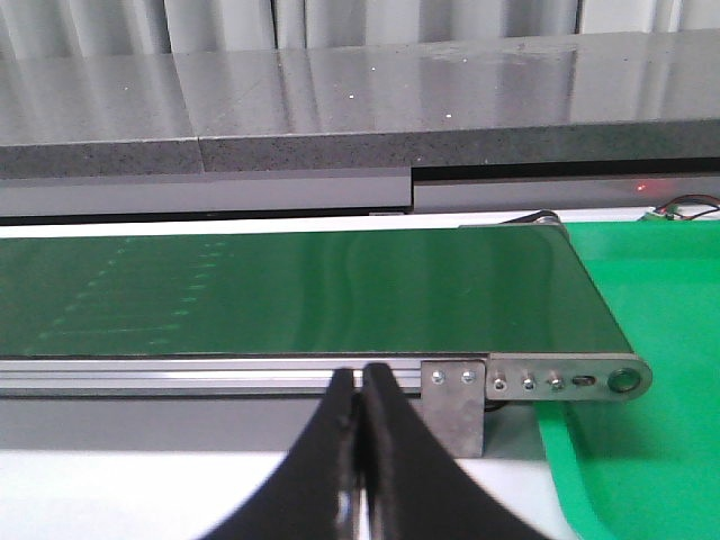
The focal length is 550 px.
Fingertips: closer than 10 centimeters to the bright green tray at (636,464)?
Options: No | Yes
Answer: No
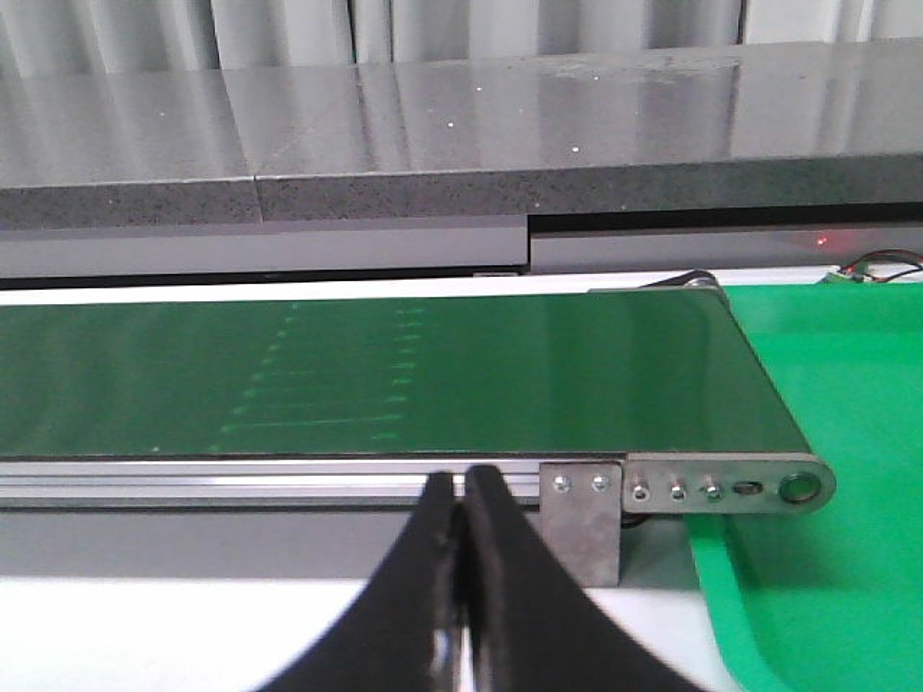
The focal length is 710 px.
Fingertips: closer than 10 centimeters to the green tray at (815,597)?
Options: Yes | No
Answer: No
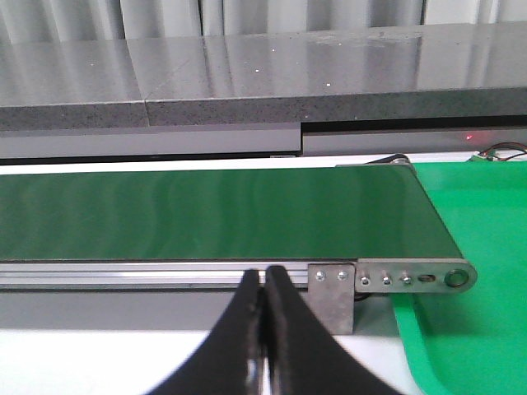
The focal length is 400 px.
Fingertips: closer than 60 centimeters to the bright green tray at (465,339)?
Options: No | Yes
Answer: Yes
